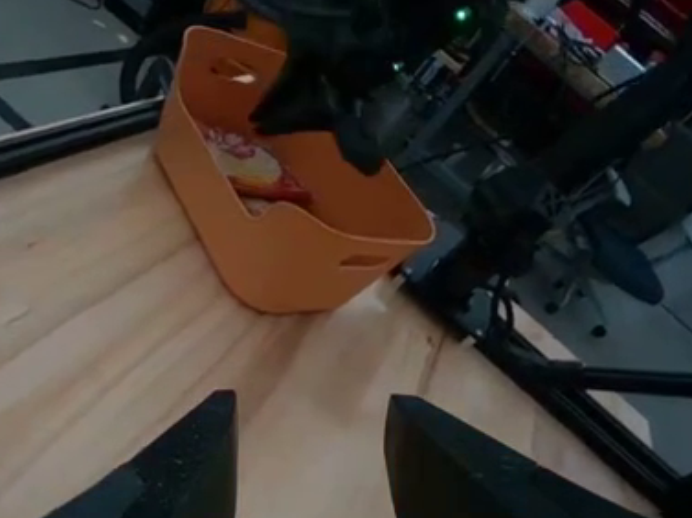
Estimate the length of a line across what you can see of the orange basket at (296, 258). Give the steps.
Real size ≈ 28.2 cm
Opposite edges: (180, 62), (360, 292)
Apparent size = √((360 − 180)² + (292 − 62)²) = 292 px
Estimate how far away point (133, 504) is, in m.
0.065
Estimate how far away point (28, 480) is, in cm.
32.8
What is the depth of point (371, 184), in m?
0.597
